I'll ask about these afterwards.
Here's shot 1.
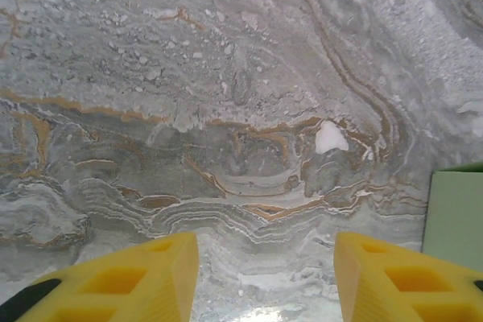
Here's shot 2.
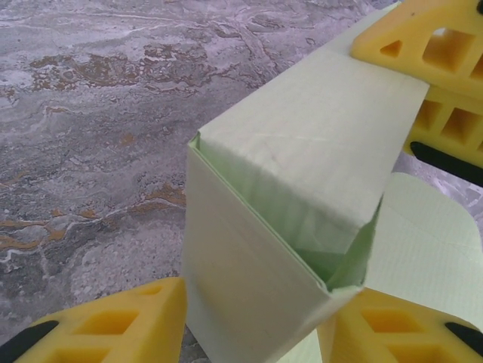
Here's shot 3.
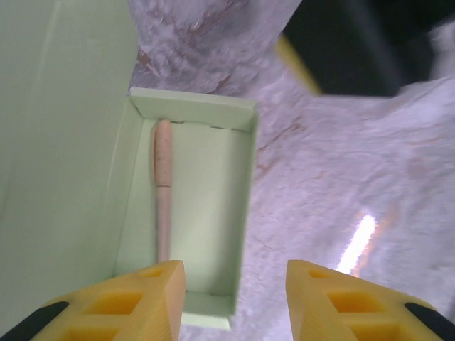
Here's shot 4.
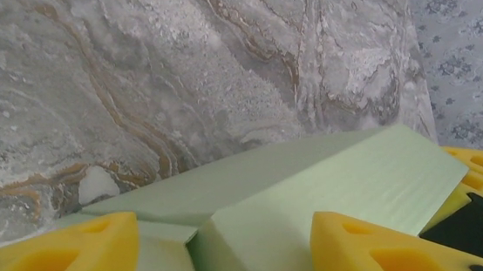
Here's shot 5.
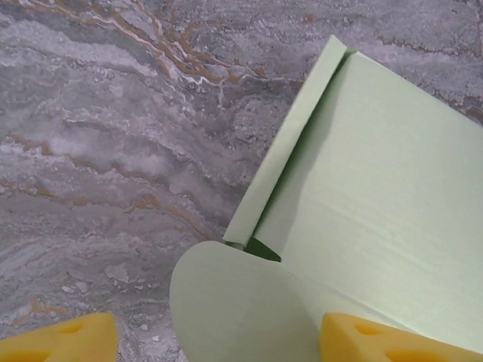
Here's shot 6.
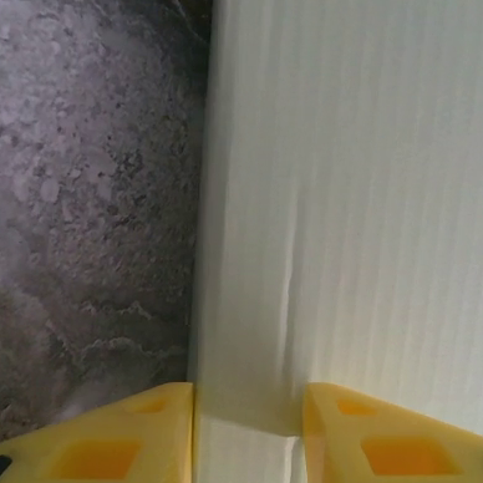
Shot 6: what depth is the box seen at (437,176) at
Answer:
approx. 90mm
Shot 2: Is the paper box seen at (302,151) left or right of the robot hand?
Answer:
right
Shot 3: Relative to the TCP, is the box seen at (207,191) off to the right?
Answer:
no
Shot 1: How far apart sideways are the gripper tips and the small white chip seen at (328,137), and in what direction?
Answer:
35mm to the right
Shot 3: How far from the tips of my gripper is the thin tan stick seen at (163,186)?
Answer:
approx. 157mm
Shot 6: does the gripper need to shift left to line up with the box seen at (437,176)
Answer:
no
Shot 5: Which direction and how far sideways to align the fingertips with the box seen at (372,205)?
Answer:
52mm to the right
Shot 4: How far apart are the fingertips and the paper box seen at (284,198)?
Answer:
approx. 25mm
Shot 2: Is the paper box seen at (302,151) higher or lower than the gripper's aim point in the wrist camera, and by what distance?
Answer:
51mm up
